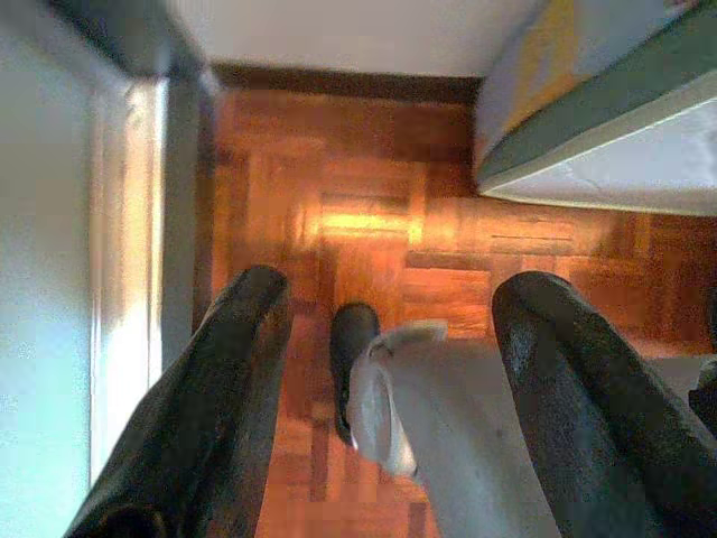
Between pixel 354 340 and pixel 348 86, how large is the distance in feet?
1.11

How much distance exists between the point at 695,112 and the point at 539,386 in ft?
0.76

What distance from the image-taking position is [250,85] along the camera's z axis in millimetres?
590

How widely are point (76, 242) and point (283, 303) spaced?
439 millimetres

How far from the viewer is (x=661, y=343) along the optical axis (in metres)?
0.68

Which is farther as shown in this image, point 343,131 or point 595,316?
point 343,131

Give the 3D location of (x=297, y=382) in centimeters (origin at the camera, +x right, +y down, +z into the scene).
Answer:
(-8.7, 16.1, 64.2)

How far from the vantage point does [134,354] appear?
49.5cm

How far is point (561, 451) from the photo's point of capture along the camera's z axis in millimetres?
72

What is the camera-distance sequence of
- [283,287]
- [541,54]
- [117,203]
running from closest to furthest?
1. [283,287]
2. [541,54]
3. [117,203]

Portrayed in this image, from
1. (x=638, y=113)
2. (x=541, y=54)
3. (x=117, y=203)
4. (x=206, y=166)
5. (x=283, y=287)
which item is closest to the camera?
(x=283, y=287)

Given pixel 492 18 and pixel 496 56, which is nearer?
pixel 492 18

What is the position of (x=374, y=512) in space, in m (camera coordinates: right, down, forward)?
(0.024, 0.359, 0.661)

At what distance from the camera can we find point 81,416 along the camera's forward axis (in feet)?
1.46

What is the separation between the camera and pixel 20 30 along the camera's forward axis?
335 mm

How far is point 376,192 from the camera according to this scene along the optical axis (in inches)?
24.89

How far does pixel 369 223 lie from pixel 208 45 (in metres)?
0.29

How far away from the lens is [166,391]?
0.209 ft

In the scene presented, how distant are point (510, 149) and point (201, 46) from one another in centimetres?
32.7

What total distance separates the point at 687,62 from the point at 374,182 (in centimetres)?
43.1

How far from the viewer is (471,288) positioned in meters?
0.65

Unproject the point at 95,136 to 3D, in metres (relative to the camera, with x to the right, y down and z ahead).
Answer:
(-0.267, -0.135, 0.456)
